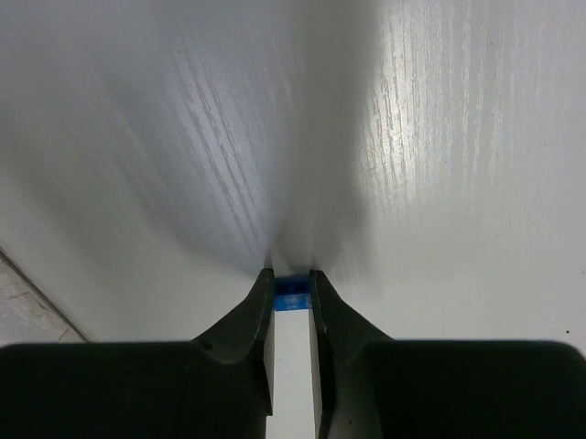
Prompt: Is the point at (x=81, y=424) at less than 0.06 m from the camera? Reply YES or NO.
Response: YES

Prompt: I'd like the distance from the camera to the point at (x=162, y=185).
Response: ~0.125 m

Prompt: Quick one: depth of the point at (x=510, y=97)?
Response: ~0.103 m

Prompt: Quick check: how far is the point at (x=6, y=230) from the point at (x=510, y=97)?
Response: ~0.184 m

